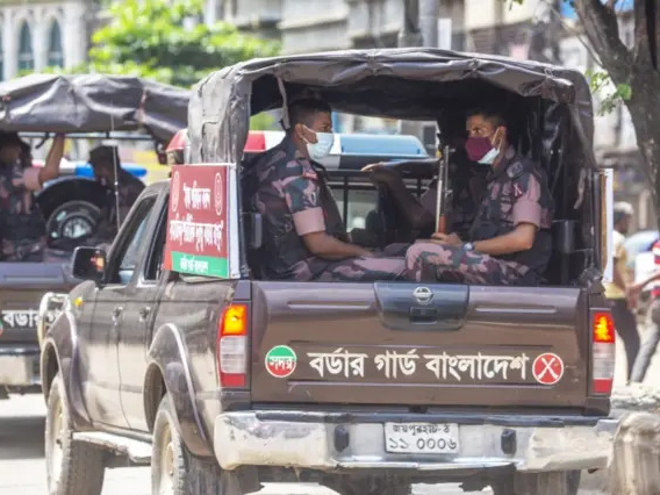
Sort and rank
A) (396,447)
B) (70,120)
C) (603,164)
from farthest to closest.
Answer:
(603,164), (70,120), (396,447)

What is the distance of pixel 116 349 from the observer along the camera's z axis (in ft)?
48.3

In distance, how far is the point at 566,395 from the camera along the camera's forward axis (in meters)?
12.5

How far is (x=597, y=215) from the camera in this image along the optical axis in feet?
43.7

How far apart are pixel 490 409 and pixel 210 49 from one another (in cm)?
6184

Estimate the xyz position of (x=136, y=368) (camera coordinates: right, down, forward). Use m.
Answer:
(-0.89, 0.56, 14.03)

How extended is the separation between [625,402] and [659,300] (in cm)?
640

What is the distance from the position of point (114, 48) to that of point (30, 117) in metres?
53.4

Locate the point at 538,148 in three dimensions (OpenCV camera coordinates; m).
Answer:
(1.01, -0.48, 14.76)

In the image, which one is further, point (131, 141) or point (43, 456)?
point (131, 141)

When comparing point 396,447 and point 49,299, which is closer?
point 396,447

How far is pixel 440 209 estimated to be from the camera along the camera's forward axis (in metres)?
14.7

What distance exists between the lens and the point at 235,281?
12.0 metres

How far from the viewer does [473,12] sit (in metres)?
65.4

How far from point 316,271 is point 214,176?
0.99 m

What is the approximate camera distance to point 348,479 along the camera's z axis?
529 inches

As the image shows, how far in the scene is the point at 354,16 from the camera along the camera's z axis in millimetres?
71322

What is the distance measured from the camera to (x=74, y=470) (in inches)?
623

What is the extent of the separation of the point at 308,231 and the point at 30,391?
860 centimetres

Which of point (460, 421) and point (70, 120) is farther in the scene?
point (70, 120)

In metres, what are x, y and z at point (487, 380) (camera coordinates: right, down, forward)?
(0.63, 0.54, 12.32)

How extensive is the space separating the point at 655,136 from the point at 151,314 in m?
5.81

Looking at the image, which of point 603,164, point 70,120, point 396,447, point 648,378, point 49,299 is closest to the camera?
point 396,447
